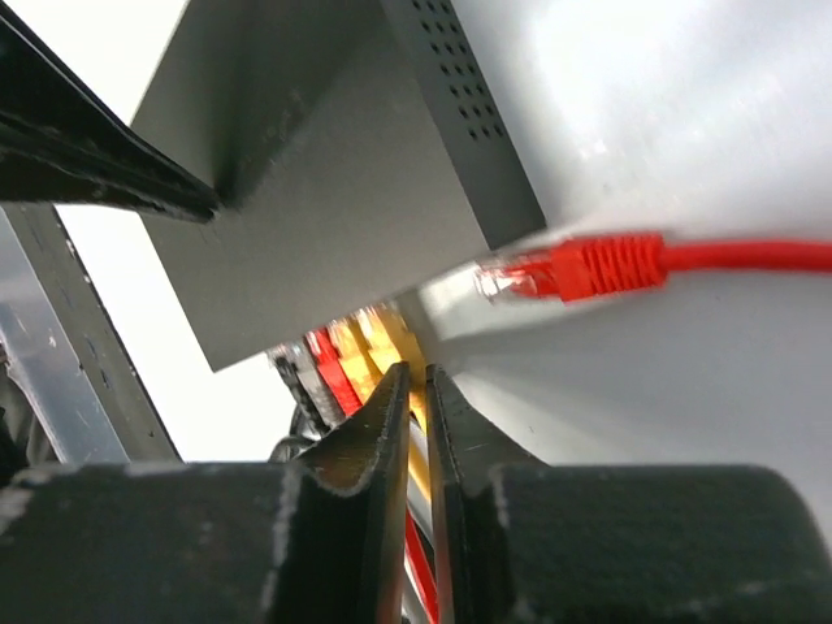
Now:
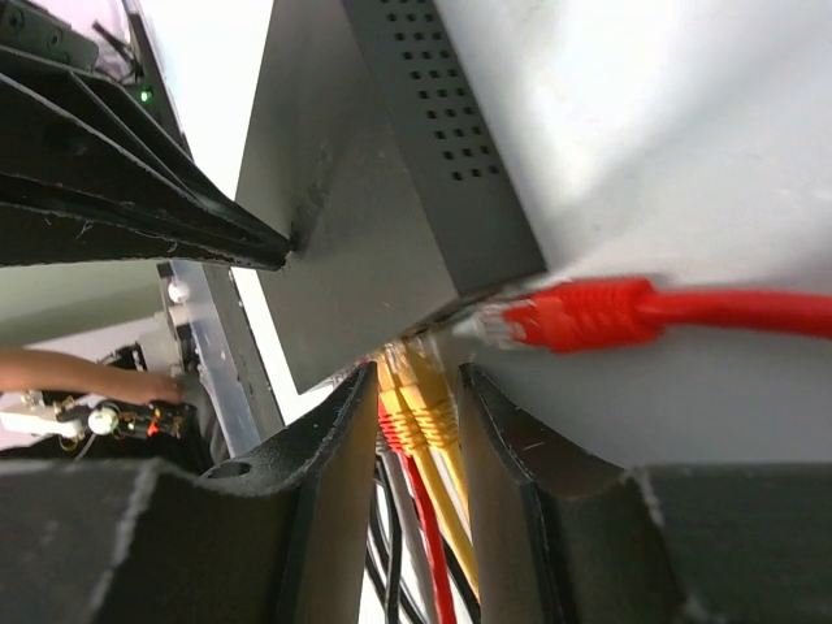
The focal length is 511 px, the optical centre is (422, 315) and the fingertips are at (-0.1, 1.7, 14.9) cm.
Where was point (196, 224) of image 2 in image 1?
[128, 163]
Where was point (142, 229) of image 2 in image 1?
[65, 165]
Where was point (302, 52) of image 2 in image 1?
out of view
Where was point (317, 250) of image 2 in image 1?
[265, 204]
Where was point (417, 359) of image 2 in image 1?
[392, 324]
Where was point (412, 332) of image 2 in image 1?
[401, 293]
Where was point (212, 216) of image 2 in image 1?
[146, 155]
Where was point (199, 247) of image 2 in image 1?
[129, 192]
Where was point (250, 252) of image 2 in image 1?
[182, 202]
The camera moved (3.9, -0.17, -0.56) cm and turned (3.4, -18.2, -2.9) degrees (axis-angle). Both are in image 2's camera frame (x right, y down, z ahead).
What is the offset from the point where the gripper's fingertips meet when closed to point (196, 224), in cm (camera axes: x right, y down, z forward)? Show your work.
Same point in image 1: (128, 163)
Lens distortion: small
Without the rotation = (128, 163) rotated by (-3.4, 18.2, 2.9) degrees = (325, 202)
Disparity in x = 325 − 196 = 129 px
Pixels from centre = 325 − 422 = -97 px
Depth = (focal length × move right − pixels from centre × move ahead) ÷ disparity = (511 × 3.9 − (-97) × (-0.56)) ÷ 129 = (1992.9 − 54.32) ÷ 129 = 1938.58 ÷ 129 = 15.0 cm
Right of the camera = (x − centre x) × depth ÷ focal length = (196 − 422) × 15.0 ÷ 511 = -6.6 cm
Down from the camera = (y − centre y) × depth ÷ focal length = (224 − 315) × 15.0 ÷ 511 = -2.7 cm
Offset = (right, down, depth) − fingertips = (-6.6, -2.7, 15.0) − (-0.1, 1.7, 14.9) = (-6.5, -4.4, 0.1) cm
Would closing now pinch that exact spot? no
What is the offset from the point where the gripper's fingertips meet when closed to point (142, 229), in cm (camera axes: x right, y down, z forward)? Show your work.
Same point in image 1: (65, 165)
Lens distortion: small
Without the rotation = (65, 165) rotated by (-3.4, 18.2, 2.9) degrees = (277, 205)
Disparity in x = 277 − 142 = 135 px
Pixels from centre = 277 − 422 = -145 px
Depth = (focal length × move right − pixels from centre × move ahead) ÷ disparity = (511 × 3.9 − (-145) × (-0.56)) ÷ 135 = (1992.9 − 81.2) ÷ 135 = 1911.7 ÷ 135 = 14.2 cm
Right of the camera = (x − centre x) × depth ÷ focal length = (142 − 422) × 14.2 ÷ 511 = -7.8 cm
Down from the camera = (y − centre y) × depth ÷ focal length = (229 − 315) × 14.2 ÷ 511 = -2.4 cm
Offset = (right, down, depth) − fingertips = (-7.8, -2.4, 14.2) − (-0.1, 1.7, 14.9) = (-7.7, -4.1, -0.7) cm
Would closing now pinch that exact spot? no
